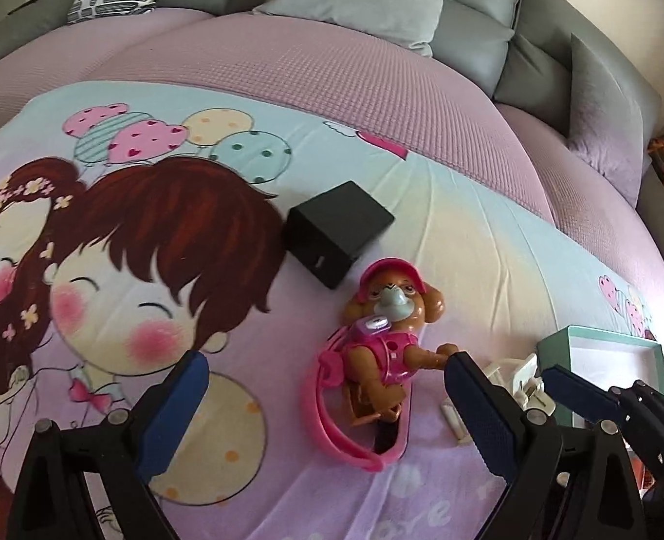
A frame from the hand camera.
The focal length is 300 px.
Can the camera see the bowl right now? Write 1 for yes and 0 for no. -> 0
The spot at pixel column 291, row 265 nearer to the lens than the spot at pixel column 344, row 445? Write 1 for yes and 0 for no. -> 0
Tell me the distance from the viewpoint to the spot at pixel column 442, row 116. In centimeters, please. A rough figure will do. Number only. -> 34
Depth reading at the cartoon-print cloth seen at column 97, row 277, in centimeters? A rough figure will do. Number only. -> 12
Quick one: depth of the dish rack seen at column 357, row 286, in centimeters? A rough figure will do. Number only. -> no dish rack in view
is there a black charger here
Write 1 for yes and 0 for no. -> 1
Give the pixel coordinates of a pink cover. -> column 350, row 81
